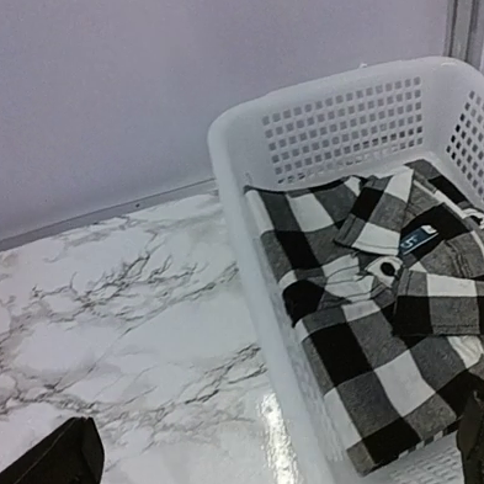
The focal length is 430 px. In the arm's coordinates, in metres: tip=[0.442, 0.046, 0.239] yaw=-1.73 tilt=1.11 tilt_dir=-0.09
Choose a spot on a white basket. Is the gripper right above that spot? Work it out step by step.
White basket: pixel (342, 113)
Where the gripper would land: (309, 478)
Offset right in the picture ≈ 0.051 m
Offset up in the picture ≈ 0.308 m
Picture right, in the arm's axes = (cos(yaw), sin(yaw)) = (cos(-1.73), sin(-1.73)) = (-0.159, -0.987)
Picture up, in the arm's axes = (-sin(yaw), cos(yaw)) = (0.987, -0.159)
Move = offset right * picture right + offset up * picture up = 0.051 * (-0.159, -0.987) + 0.308 * (0.987, -0.159) = (0.296, -0.099) m
New position = tip + move = (0.442, 0.046) + (0.296, -0.099) = (0.738, -0.053) m
Distance to move = sqrt(0.296^2 + (-0.099)^2) = 0.312 m
Lined up (within 0.02 m)? 0.312 >= 0.02, so no
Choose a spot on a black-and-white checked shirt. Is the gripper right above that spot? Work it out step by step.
Black-and-white checked shirt: pixel (415, 320)
Where the gripper would land: (309, 478)
Offset right in the picture ≈ 0.081 m
Offset up in the picture ≈ 0.110 m
Picture right, in the arm's axes = (cos(yaw), sin(yaw)) = (cos(-1.73), sin(-1.73)) = (-0.159, -0.987)
Picture up, in the arm's axes = (-sin(yaw), cos(yaw)) = (0.987, -0.159)
Move = offset right * picture right + offset up * picture up = 0.081 * (-0.159, -0.987) + 0.110 * (0.987, -0.159) = (0.096, -0.097) m
New position = tip + move = (0.442, 0.046) + (0.096, -0.097) = (0.538, -0.051) m
Distance to move = sqrt(0.096^2 + (-0.097)^2) = 0.136 m
Lined up (within 0.02 m)? 0.136 >= 0.02, so no
